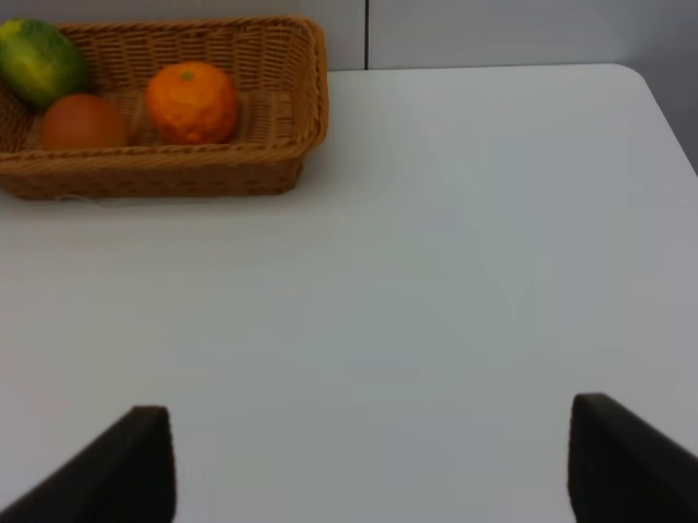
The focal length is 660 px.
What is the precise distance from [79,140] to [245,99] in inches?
6.65

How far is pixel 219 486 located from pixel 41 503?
313 mm

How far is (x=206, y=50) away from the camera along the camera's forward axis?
0.617 meters

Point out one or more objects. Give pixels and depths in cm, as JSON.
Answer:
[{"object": "light basket", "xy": [164, 170], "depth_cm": 50.6}]

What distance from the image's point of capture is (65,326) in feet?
1.527

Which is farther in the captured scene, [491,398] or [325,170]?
[325,170]

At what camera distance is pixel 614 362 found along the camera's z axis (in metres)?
0.446

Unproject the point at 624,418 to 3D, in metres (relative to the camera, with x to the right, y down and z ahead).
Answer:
(0.047, 0.027, 0.115)

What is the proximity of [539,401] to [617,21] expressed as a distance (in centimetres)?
40.9

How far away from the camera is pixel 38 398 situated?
42.9cm

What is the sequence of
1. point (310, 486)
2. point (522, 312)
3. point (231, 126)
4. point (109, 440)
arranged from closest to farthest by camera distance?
point (109, 440), point (310, 486), point (522, 312), point (231, 126)

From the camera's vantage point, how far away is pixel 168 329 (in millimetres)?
463

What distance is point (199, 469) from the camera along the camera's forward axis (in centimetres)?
39.8

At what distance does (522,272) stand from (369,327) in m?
0.126

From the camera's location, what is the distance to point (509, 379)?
1.435 feet

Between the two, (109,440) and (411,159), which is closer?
(109,440)

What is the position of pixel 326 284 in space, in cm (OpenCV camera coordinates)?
(-1.8, 1.6, 49.0)

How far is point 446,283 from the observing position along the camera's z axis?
19.32 inches
